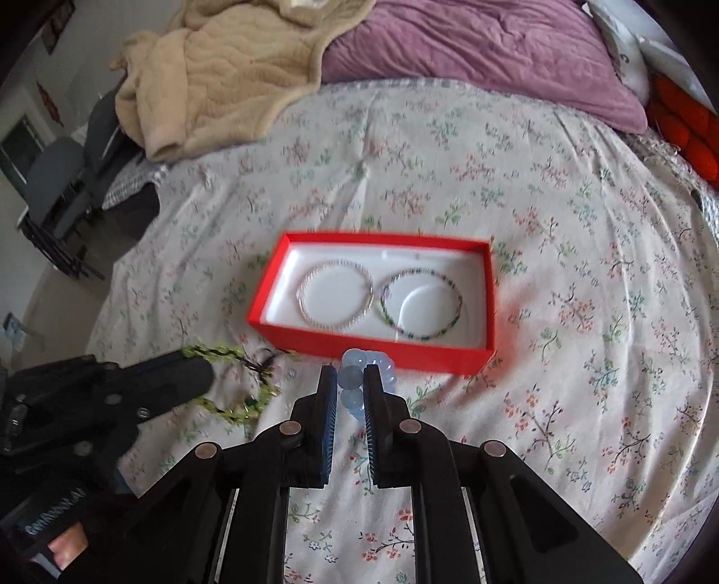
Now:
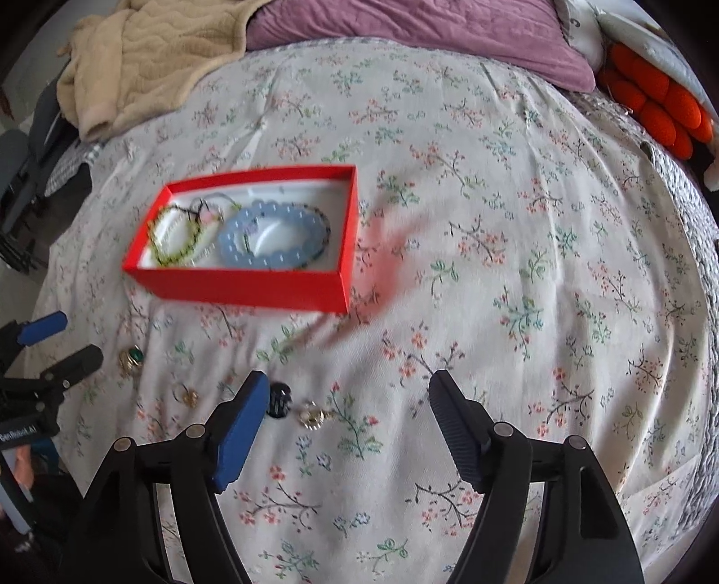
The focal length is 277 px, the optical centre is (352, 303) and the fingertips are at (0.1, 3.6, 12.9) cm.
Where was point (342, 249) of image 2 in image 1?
[487, 327]
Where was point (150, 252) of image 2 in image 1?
[277, 308]
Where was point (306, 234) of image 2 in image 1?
[443, 302]
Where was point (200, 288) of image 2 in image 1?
[337, 349]
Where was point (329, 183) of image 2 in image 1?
[463, 255]
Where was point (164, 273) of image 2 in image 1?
[298, 333]
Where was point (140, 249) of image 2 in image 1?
[263, 302]
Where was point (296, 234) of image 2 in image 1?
[437, 305]
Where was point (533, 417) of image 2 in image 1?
[605, 459]
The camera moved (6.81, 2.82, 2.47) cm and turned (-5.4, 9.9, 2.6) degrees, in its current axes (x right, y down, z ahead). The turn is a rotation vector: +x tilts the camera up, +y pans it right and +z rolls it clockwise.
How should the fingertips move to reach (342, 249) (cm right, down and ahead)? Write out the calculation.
Same point in image 1: (487, 327)
Lens distortion: too large to triangulate
Depth by eye ~ 15.3 cm
Right of the camera = (x - centre x) * depth / focal length = (342 - 352) * 15.3 / 277 = -0.6 cm
Down from the camera = (y - centre y) * depth / focal length = (249 - 303) * 15.3 / 277 = -3.0 cm
Offset = (right, down, depth) - fingertips = (-0.6, -3.0, 15.3) - (0.1, 3.6, 12.9) = (-0.7, -6.6, 2.4) cm
Would the fingertips close on that exact spot? no
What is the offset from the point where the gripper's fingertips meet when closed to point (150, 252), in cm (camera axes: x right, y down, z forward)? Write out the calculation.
Same point in image 1: (277, 308)
Lens distortion: too large to triangulate
Depth by eye ~ 18.7 cm
Right of the camera ~ -17.2 cm
Down from the camera ~ -4.4 cm
Offset = (right, down, depth) - fingertips = (-17.2, -4.4, 18.7) - (0.1, 3.6, 12.9) = (-17.3, -8.0, 5.8) cm
Would the fingertips close on that exact spot? no
